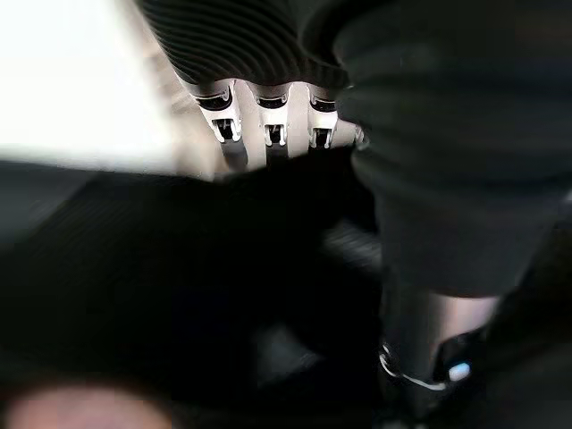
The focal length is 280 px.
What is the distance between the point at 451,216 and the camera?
0.063 meters

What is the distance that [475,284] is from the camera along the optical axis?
0.228ft

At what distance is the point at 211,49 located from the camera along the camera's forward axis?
0.263 feet

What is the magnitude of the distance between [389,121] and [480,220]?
29 millimetres

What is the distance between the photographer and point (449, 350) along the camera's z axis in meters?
0.090

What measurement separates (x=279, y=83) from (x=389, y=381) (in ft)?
0.362

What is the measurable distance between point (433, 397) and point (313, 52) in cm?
11.7

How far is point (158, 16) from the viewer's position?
74 millimetres

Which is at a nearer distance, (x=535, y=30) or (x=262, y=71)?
(x=535, y=30)

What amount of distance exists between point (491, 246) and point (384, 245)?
0.027 meters

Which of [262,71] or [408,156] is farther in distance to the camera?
[262,71]

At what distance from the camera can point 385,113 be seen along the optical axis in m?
0.061

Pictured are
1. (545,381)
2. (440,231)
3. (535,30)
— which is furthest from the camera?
(545,381)

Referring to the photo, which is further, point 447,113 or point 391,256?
point 391,256

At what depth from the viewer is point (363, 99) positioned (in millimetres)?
65

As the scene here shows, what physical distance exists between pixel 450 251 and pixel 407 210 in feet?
0.047

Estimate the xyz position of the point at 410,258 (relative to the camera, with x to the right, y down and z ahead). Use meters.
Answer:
(0.031, 0.007, 0.077)

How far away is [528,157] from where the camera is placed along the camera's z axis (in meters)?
0.055

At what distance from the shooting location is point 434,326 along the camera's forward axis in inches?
3.22

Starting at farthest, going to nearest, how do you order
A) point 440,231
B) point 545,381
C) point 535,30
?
point 545,381, point 440,231, point 535,30

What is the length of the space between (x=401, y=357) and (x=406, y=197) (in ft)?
0.196

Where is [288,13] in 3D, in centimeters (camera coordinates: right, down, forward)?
(-0.2, -4.9, 6.4)

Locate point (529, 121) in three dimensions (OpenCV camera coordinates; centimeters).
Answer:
(4.1, -2.0, 5.0)
